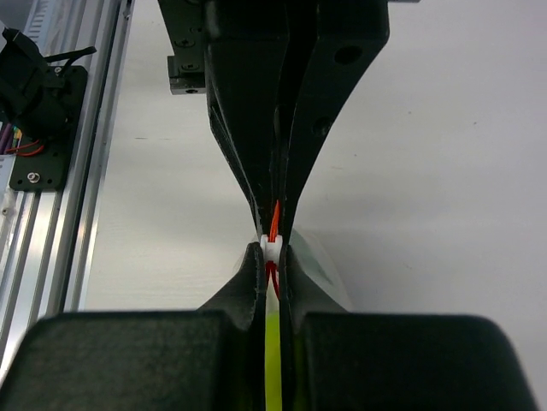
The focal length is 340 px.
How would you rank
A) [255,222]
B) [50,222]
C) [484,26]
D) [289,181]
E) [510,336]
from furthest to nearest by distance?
[484,26]
[50,222]
[510,336]
[255,222]
[289,181]

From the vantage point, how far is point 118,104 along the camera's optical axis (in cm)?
48.6

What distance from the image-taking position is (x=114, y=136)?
0.469m

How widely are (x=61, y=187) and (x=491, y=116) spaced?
1.974 feet

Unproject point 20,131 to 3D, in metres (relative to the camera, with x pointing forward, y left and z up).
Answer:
(0.470, 0.365, 0.110)

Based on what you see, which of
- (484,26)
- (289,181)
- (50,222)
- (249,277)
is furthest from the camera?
(484,26)

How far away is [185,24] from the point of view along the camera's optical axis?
4.01 inches

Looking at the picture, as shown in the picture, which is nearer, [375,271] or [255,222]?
[255,222]

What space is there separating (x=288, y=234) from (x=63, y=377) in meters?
0.134

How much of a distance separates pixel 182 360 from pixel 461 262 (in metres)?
0.445

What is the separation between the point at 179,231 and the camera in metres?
0.423

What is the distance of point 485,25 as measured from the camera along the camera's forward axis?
525 millimetres

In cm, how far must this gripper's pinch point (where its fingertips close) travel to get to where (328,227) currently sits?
28.1

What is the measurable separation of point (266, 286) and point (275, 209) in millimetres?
56

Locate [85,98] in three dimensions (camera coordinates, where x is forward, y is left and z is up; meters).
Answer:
(0.486, 0.280, 0.162)

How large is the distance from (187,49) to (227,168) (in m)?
0.334

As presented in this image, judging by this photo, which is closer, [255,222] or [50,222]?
[255,222]

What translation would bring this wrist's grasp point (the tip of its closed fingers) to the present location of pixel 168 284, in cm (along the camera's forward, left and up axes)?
(25.3, 12.9, -7.1)

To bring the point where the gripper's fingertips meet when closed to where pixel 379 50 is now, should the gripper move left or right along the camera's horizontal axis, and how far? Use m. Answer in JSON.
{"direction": "right", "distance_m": 0.031}

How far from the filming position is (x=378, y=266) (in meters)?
0.406

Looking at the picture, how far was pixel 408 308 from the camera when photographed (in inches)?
15.36

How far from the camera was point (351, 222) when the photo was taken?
42.4cm

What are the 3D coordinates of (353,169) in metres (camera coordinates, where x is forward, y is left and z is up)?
(0.447, -0.102, 0.053)

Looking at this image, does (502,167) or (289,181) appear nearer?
(289,181)

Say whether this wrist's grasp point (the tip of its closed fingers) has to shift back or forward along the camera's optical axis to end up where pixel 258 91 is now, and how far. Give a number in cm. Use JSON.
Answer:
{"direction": "back", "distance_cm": 4.5}

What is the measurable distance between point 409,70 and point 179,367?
0.557m

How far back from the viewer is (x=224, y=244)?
0.417 m
